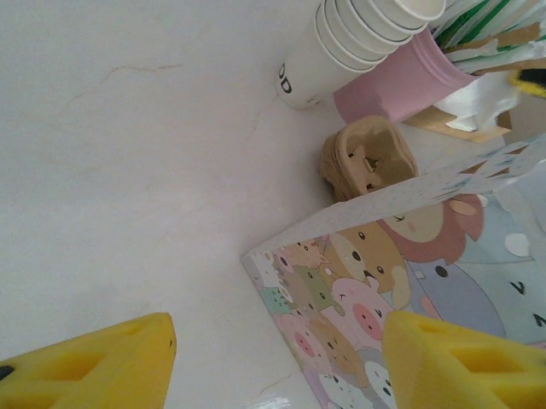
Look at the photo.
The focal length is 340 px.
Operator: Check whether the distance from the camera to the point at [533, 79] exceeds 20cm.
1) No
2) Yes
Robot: 2
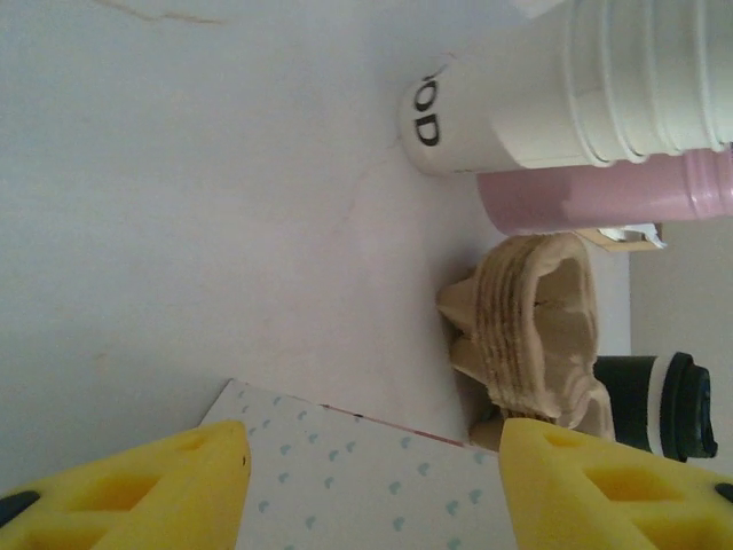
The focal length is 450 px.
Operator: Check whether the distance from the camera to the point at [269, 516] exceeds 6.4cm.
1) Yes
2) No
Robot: 1
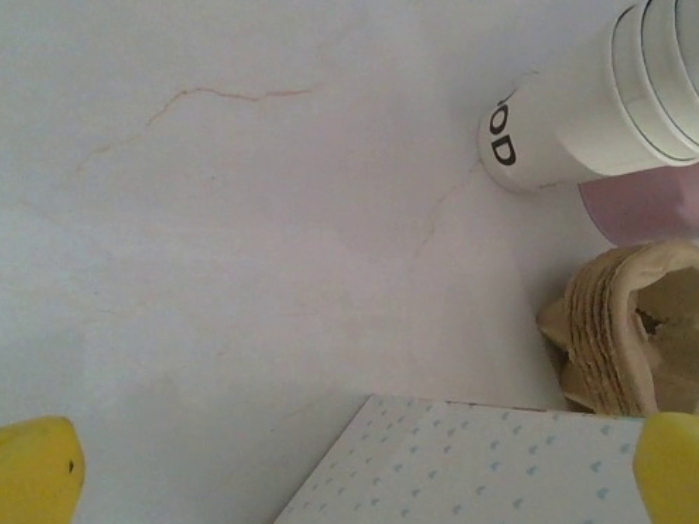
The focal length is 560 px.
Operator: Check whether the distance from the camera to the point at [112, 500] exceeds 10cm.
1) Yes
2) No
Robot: 1
